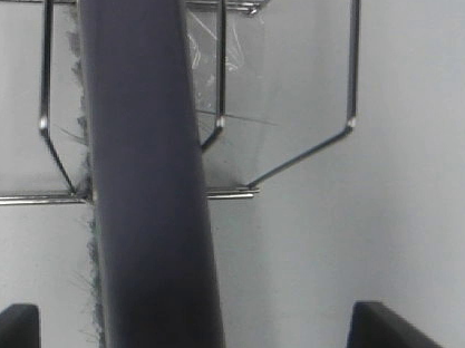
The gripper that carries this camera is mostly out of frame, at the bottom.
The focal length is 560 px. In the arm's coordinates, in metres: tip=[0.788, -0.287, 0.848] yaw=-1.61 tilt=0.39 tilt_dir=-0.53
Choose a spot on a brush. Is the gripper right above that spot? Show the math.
Brush: pixel (154, 284)
Where the gripper would land: (179, 323)
Gap right in the image ≈ -0.006 m
Gap up in the image ≈ 0.009 m
Image right, in the arm's axes = (cos(yaw), sin(yaw)) = (cos(-1.61), sin(-1.61)) = (-0.039, -0.999)
Image up, in the arm's axes = (-sin(yaw), cos(yaw)) = (0.999, -0.039)
Move = gap right × image right + gap up × image up = -0.006 × (-0.039, -0.999) + 0.009 × (0.999, -0.039) = (0.009, 0.006) m
Goal = tip + move = (0.788, -0.287) + (0.009, 0.006) = (0.797, -0.281) m
Length of the move = √(0.009² + 0.006²) = 0.011 m
Lined up (within 0.02 m)? 0.011 < 0.02, so yes
